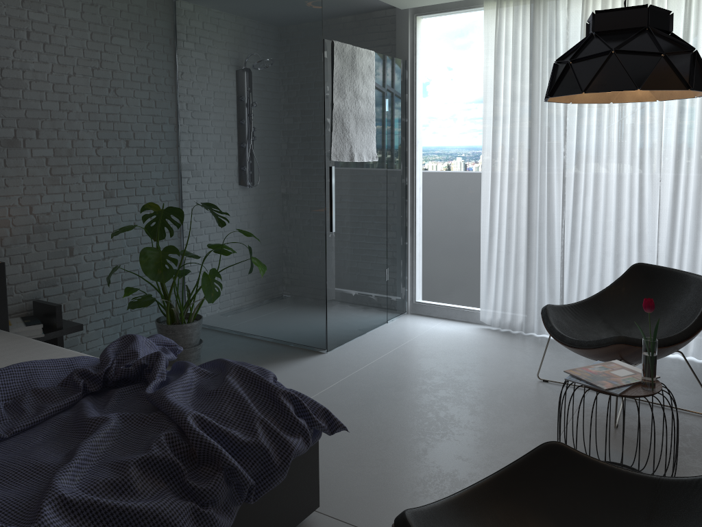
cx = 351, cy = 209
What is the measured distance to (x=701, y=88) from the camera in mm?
2153

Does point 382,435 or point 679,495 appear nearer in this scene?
point 679,495

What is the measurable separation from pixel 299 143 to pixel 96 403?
2.39 metres

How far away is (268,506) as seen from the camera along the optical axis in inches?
79.8

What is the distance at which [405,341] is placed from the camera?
4.38 meters

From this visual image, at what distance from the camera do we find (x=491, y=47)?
4.49 m

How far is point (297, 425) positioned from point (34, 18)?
317 cm

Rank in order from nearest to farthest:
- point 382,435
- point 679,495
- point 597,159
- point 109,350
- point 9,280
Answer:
1. point 679,495
2. point 109,350
3. point 382,435
4. point 9,280
5. point 597,159

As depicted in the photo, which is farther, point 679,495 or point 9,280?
point 9,280

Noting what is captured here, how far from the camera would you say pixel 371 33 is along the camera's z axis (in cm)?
518

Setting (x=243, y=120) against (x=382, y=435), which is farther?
(x=243, y=120)

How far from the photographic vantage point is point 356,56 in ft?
14.0

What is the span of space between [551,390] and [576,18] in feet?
8.12

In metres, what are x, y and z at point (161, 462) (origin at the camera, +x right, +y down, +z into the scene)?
(-0.50, 0.67, 1.61)

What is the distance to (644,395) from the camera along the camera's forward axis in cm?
230

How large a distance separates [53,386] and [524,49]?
12.0 ft

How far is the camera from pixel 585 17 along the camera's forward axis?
13.4 ft

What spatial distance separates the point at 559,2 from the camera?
4214 millimetres

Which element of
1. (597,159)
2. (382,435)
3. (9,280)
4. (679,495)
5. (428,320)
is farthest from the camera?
(428,320)

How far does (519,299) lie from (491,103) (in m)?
1.49

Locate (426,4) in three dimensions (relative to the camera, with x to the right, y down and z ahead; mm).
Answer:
(572, -1559, 4612)

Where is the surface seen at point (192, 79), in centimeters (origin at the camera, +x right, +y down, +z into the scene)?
(-121, -99, 461)

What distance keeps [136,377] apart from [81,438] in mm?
417
